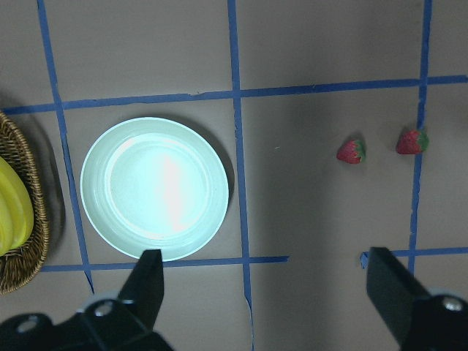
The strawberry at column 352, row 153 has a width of three centimetres.
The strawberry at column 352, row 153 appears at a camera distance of forty-three centimetres.
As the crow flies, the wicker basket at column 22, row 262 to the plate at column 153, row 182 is twenty-three centimetres.
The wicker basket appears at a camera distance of forty-nine centimetres.
